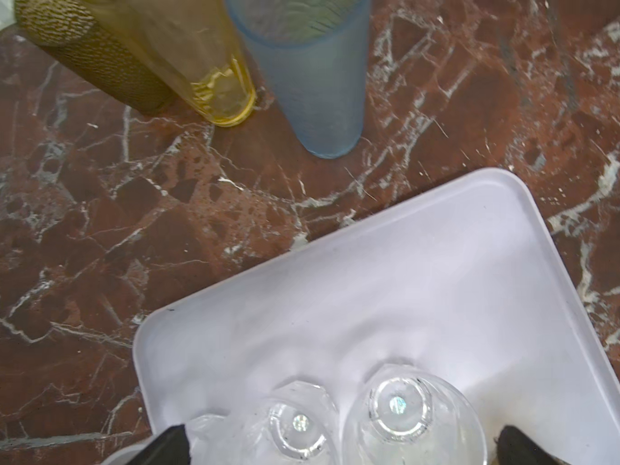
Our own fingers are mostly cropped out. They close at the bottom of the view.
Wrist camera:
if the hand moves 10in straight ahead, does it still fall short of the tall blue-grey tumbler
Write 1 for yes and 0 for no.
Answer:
0
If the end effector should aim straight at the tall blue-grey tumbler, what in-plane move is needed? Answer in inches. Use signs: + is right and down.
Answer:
-1, -5
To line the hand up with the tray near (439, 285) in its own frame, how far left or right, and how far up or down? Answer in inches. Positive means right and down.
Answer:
3, 2
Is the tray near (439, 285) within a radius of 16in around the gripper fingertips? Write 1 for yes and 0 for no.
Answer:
1
